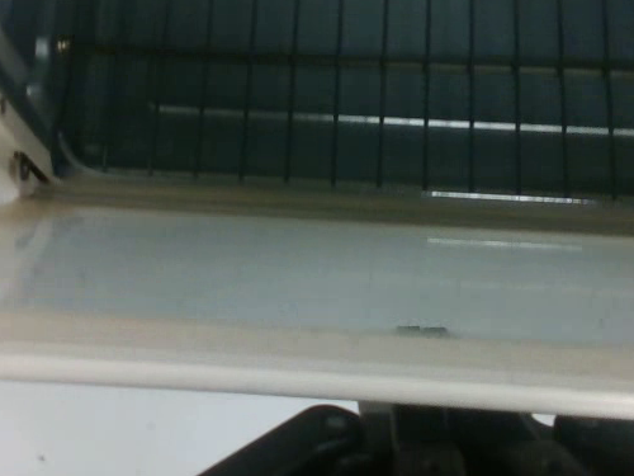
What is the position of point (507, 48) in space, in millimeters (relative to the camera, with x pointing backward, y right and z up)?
(-424, 104, 103)

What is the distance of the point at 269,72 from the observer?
419 millimetres

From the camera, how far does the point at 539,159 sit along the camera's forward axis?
0.41 m

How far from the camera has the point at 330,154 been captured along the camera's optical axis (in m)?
0.41

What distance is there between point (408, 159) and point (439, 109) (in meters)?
0.03

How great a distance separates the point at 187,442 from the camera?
15.19 inches

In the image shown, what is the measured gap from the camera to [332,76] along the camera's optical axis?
0.42 metres

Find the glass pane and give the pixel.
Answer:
[312,268]

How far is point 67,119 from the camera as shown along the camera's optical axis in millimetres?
375

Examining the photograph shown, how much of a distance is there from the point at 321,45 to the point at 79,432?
9.49 inches

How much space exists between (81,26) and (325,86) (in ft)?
0.43

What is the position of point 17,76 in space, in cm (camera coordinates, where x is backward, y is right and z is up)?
(-31.9, -12.5, 6.7)

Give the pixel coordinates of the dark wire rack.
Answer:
(400,74)

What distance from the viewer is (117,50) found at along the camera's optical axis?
40.9cm

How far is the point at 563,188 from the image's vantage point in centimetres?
40.8

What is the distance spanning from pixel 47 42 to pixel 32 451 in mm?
200
